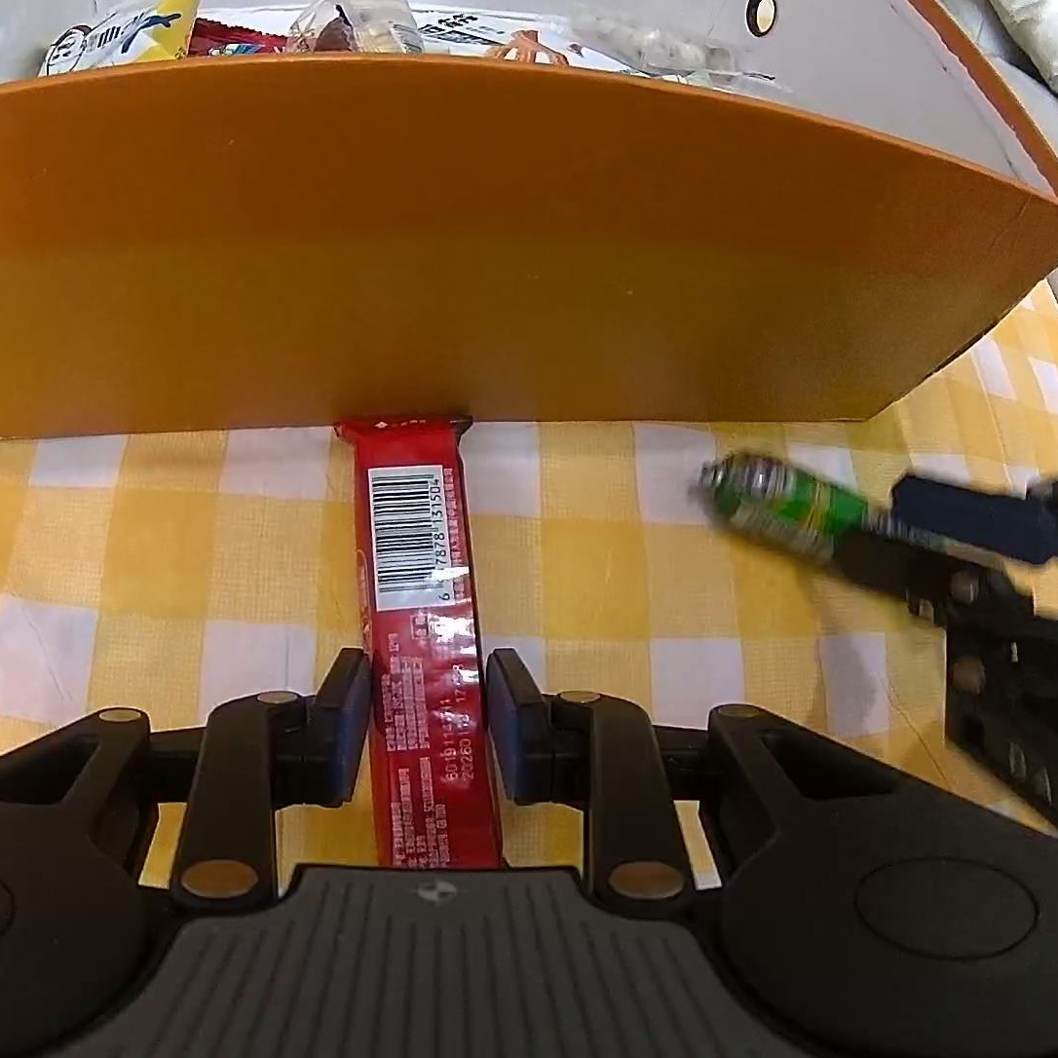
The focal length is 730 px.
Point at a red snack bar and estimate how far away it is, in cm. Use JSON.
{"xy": [434, 813], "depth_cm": 13.9}
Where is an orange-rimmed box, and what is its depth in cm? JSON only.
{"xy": [191, 242], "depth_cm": 11.7}
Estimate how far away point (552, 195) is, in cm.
11.5
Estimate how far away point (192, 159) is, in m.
0.100
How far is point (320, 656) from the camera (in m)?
0.170
